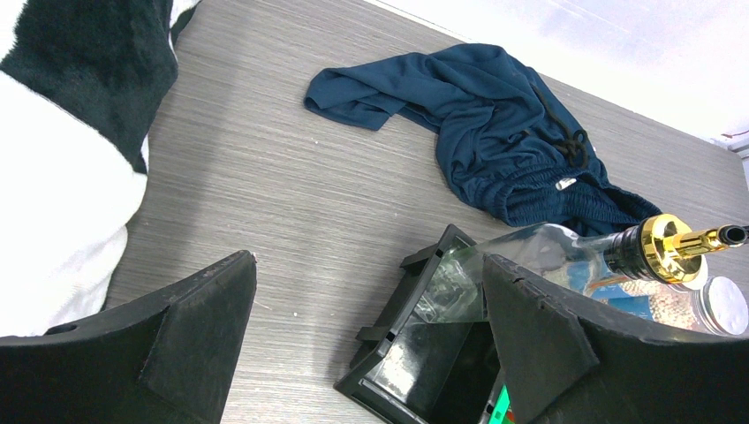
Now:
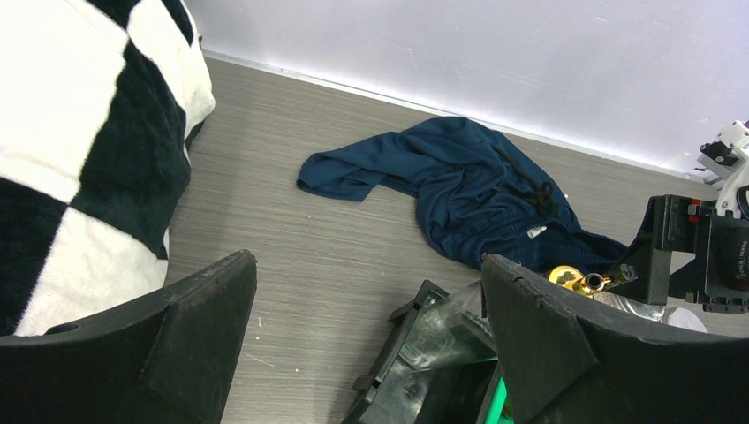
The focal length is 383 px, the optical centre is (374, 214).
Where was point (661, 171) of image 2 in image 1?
[690, 133]
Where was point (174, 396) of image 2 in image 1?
on the gripper
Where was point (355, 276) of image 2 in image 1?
[365, 215]
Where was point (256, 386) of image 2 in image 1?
[249, 329]
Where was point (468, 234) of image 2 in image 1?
[493, 179]
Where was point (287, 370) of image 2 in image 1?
[284, 313]
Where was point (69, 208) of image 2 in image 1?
[2, 74]
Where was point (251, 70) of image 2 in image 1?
out of view
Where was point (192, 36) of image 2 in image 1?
out of view
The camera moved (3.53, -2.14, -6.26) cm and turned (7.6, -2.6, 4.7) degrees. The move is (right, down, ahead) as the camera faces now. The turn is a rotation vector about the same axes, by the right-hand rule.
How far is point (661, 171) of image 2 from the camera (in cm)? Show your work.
In image 1: (690, 133)
Lens distortion: small
Corrected for the turn = (690, 133) rotated by (-7.6, 2.6, -4.7) degrees = (706, 156)
Shift in x = 706 − 661 = 45 px
Pixels from centre = 706 − 374 = 332 px
Depth = (focal length × move right − pixels from centre × move ahead) / shift = (383 × 3.53 − 332 × (-6.26)) / 45 = (1351.99 − (-2078.32)) / 45 = 3430.31 / 45 = 76.2 cm
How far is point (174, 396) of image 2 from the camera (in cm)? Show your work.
In image 1: it moves with the camera, so can't triangulate
Depth ≈ 8.9 cm
